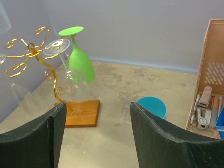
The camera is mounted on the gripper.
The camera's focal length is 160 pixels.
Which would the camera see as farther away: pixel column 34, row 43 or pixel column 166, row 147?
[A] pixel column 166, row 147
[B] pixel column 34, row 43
[B]
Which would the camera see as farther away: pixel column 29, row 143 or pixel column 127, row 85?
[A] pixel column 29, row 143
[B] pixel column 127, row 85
[B]
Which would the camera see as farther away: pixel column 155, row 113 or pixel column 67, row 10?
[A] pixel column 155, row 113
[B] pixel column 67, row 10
[B]
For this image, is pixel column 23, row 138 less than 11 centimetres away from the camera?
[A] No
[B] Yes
[B]
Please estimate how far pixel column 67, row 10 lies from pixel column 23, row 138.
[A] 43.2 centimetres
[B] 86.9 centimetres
[B]
